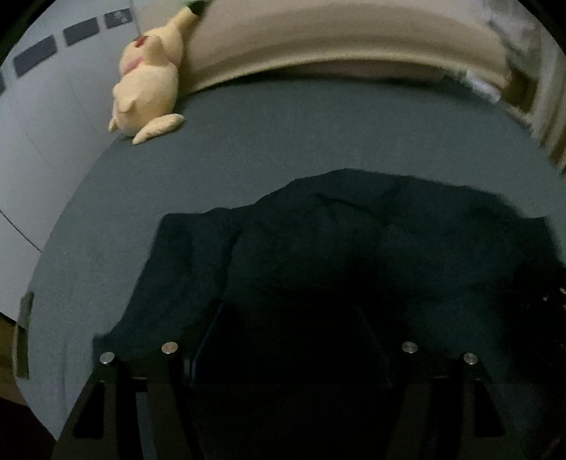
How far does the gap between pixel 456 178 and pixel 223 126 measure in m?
0.371

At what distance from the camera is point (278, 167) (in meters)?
0.268

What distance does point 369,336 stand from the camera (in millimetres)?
83

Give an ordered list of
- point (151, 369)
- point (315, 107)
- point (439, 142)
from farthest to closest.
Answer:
point (315, 107) → point (439, 142) → point (151, 369)

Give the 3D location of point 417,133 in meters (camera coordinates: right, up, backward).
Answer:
(0.219, 0.160, -0.299)

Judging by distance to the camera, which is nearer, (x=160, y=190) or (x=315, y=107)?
(x=160, y=190)

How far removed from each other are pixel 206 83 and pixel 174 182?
0.380 m

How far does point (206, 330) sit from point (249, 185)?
0.626 feet

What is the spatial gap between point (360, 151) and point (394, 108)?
19.0cm

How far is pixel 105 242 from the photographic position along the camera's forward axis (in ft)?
0.768

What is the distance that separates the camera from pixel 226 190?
0.832 ft

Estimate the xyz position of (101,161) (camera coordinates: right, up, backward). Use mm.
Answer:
(-436, 173, -398)

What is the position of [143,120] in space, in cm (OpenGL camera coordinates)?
(-28.9, 23.2, -36.4)

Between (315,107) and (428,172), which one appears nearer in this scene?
(428,172)

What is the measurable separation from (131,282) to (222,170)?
0.174 meters

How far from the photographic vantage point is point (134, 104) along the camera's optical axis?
1.076 ft

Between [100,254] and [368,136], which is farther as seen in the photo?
[368,136]

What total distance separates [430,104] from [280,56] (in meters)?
0.352

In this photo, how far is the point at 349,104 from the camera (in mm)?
363

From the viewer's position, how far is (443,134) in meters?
0.300

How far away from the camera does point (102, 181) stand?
33.4cm

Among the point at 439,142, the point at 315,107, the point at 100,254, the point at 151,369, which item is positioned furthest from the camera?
the point at 315,107

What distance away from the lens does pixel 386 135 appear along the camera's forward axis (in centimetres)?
29.6
